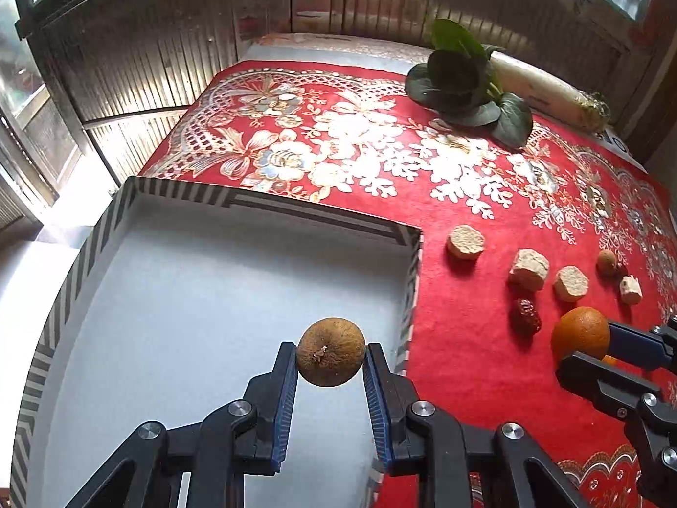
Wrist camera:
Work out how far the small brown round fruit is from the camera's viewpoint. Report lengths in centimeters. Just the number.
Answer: 10.6
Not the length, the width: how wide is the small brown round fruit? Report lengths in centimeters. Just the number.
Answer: 2.6
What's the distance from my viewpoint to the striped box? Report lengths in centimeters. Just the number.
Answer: 19.7
